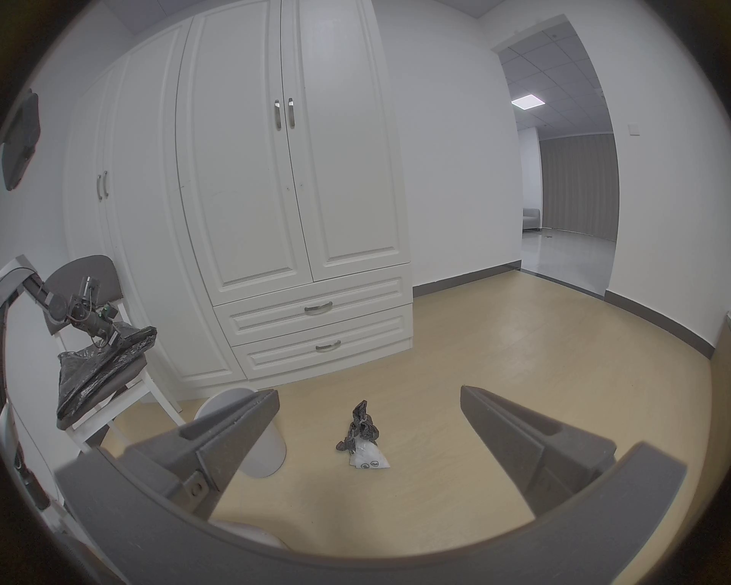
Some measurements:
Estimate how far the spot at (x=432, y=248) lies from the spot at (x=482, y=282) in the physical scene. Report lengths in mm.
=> about 650 mm
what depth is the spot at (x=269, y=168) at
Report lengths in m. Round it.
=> about 0.54 m
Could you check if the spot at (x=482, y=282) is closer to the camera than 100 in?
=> yes
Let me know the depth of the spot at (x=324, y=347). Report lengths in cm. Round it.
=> about 81 cm
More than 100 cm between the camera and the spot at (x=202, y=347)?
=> no
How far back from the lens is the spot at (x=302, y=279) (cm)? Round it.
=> about 70 cm
